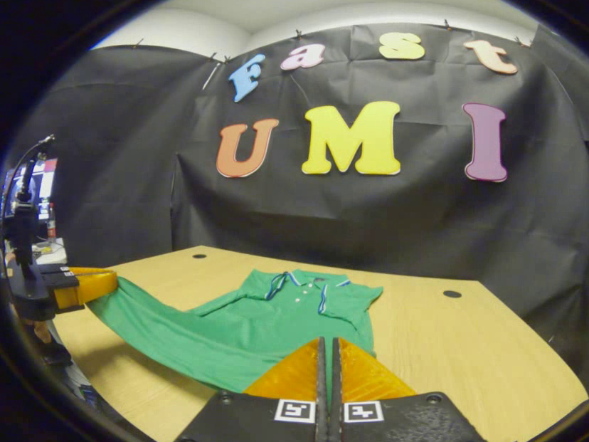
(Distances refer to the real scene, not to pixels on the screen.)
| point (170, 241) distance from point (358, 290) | 94.9 centimeters |
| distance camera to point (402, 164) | 63.5 centimeters |
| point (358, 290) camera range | 49.6 centimeters |
